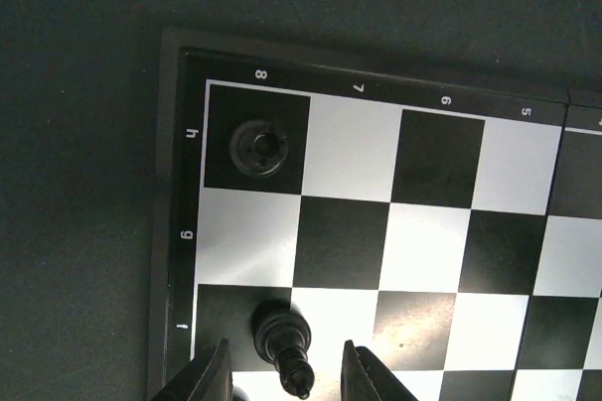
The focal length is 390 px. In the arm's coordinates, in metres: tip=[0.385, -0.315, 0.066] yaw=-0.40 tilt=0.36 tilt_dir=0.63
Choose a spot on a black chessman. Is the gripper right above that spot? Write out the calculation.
Black chessman: pixel (280, 330)
Going straight down, the gripper lands at: (268, 317)
Error right in the picture ~ 0.003 m
Error up in the picture ~ -0.003 m
Picture right, in the arm's axes = (cos(yaw), sin(yaw)) = (cos(-0.40), sin(-0.40)) = (0.921, -0.389)
Picture up, in the arm's axes = (-sin(yaw), cos(yaw)) = (0.389, 0.921)
Move = error right * picture right + error up * picture up = 0.003 * (0.921, -0.389) + (-0.003) * (0.389, 0.921) = (0.002, -0.004) m
New position = tip + move = (0.385, -0.315) + (0.002, -0.004) = (0.387, -0.319) m
Distance to move = sqrt(0.002**2 + (-0.004)**2) = 0.004 m
Lined up (within 0.02 m)? 0.004 < 0.02, so yes
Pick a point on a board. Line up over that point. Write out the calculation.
Board: pixel (426, 218)
Going straight down, the gripper lands at: (268, 317)
Error right in the picture ~ 0.056 m
Error up in the picture ~ 0.031 m
Picture right, in the arm's axes = (cos(yaw), sin(yaw)) = (cos(-0.40), sin(-0.40)) = (0.921, -0.389)
Picture up, in the arm's axes = (-sin(yaw), cos(yaw)) = (0.389, 0.921)
Move = error right * picture right + error up * picture up = 0.056 * (0.921, -0.389) + 0.031 * (0.389, 0.921) = (0.064, 0.007) m
New position = tip + move = (0.385, -0.315) + (0.064, 0.007) = (0.449, -0.308) m
Distance to move = sqrt(0.064**2 + 0.007**2) = 0.064 m
Lined up before the move (within 0.02 m)? 0.064 >= 0.02, so no
